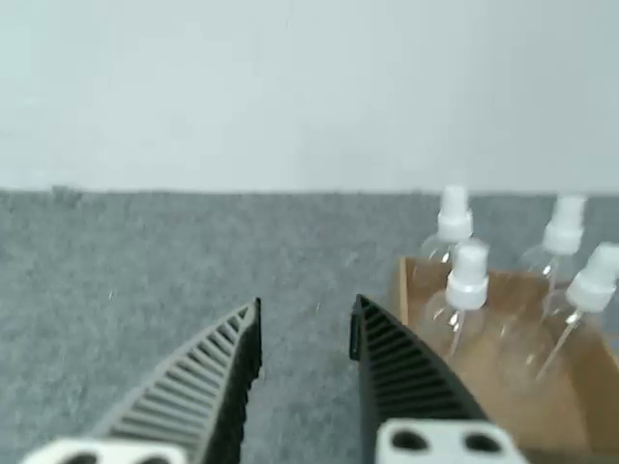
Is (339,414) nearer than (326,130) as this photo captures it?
Yes

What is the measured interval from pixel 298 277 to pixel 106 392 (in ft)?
0.555

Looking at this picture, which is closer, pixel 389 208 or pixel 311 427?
pixel 311 427

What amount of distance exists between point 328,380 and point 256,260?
0.427 ft

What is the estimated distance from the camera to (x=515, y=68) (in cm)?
45.1

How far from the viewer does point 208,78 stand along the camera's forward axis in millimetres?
449

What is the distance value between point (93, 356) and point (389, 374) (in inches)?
11.46

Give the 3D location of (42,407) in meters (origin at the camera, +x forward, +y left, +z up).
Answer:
(0.290, 0.178, -0.114)

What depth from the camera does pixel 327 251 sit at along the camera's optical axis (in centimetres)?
41.3

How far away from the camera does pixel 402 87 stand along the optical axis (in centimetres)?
46.2

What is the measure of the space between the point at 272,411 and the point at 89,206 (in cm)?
28.5

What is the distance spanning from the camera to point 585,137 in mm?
503

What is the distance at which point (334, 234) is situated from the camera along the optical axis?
1.419 feet

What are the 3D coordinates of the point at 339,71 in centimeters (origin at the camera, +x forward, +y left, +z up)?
(44.9, -3.2, 16.9)

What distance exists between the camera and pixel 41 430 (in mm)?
280

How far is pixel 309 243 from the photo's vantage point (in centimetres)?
41.9

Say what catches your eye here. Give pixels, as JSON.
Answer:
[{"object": "box", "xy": [406, 284]}]

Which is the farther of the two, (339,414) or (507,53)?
(507,53)
